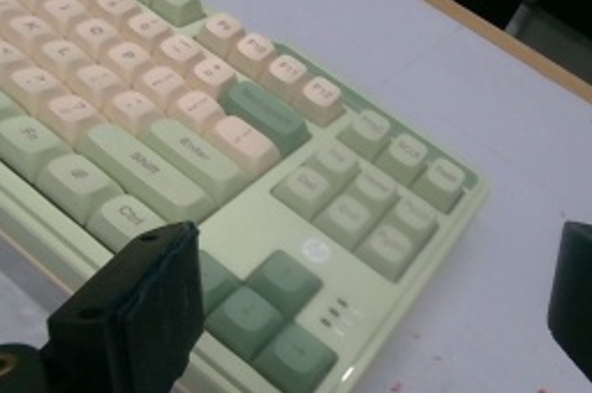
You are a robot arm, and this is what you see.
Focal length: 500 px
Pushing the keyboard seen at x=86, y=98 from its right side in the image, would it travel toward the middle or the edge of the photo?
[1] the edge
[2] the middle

[1]

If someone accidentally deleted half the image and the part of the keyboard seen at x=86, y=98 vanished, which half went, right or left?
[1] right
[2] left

[2]

